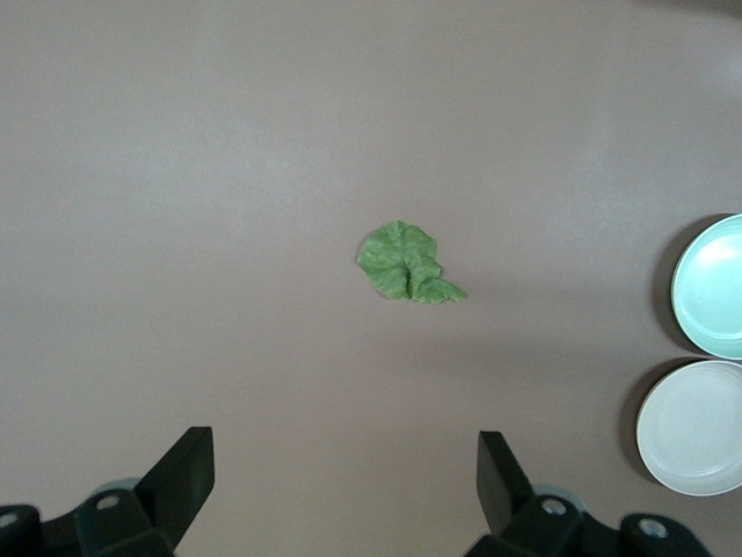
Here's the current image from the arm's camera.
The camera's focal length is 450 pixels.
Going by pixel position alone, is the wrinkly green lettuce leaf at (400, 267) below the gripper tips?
no
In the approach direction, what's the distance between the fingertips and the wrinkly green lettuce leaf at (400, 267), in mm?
444
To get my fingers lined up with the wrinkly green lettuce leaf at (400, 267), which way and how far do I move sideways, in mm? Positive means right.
+44
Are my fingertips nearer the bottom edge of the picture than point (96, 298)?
yes
